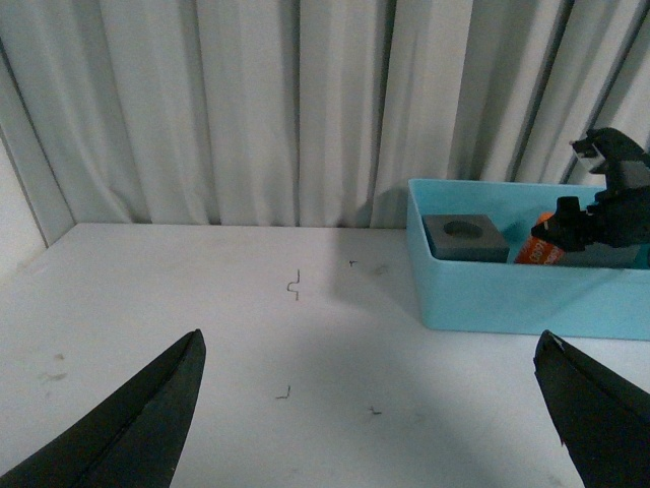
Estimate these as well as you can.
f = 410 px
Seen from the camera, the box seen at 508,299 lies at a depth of 44.3 centimetres.
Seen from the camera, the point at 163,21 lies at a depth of 51.3 centimetres.
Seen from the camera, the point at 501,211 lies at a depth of 63.3 centimetres.
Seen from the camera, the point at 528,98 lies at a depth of 56.9 centimetres.
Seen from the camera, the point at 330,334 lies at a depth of 47.8 centimetres.
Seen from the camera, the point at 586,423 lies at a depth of 8.2 centimetres.
